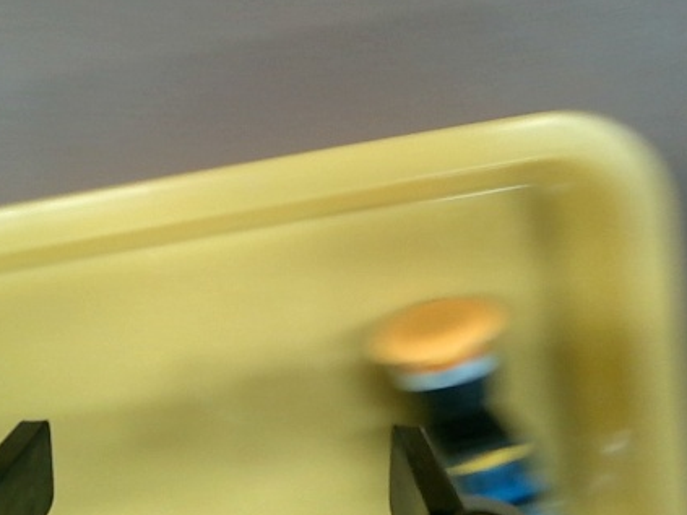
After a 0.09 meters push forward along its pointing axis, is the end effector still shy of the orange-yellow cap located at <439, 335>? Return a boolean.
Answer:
False
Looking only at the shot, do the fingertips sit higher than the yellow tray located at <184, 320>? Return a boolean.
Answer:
False.
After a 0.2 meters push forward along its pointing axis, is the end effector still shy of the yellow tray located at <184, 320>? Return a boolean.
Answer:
False
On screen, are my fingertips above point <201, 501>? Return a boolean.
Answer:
True.
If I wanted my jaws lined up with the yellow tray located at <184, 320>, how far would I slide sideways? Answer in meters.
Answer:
0.019 meters left.
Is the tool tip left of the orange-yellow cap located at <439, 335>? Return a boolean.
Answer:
True
